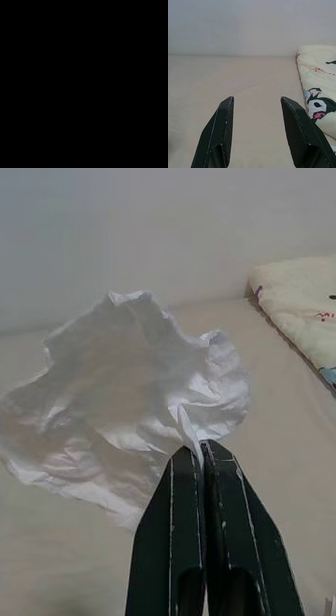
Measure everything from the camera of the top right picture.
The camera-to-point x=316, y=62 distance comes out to 30 inches.
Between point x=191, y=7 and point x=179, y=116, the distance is 25 inches.
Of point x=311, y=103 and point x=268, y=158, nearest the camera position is point x=268, y=158.
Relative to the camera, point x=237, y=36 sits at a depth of 34 inches.
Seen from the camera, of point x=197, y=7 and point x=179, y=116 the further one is point x=197, y=7.
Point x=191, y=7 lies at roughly 32 inches from the camera.
